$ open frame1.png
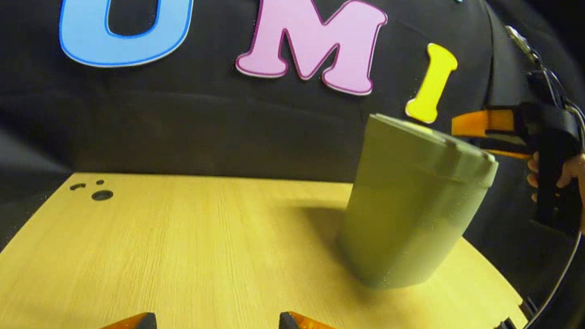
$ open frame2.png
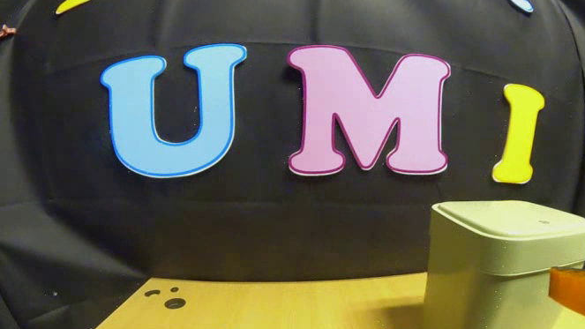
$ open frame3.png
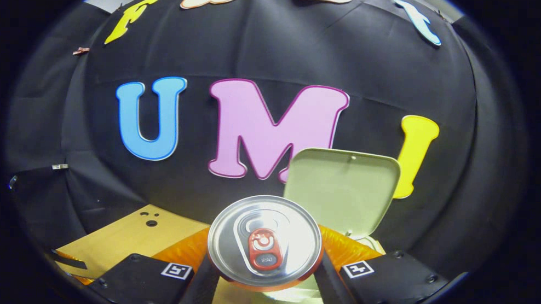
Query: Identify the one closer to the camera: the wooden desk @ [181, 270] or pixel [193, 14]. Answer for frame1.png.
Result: the wooden desk @ [181, 270]
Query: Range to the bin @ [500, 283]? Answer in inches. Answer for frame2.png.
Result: 8.3 inches
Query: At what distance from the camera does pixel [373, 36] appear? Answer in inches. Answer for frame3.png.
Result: 12.2 inches
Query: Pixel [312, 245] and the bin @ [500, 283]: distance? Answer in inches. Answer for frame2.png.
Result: 18.4 inches
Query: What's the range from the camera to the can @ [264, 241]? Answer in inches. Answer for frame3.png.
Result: 3.1 inches
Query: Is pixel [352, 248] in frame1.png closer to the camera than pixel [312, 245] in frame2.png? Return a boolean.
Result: true
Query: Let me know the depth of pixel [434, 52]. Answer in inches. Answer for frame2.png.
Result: 22.3 inches
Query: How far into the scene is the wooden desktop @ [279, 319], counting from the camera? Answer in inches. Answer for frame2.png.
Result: 19.7 inches
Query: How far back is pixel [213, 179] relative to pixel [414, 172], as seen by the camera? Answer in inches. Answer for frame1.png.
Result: 13.7 inches
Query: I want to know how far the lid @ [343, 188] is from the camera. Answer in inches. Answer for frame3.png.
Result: 10.4 inches
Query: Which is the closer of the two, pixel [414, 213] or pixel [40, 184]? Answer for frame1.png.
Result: pixel [414, 213]
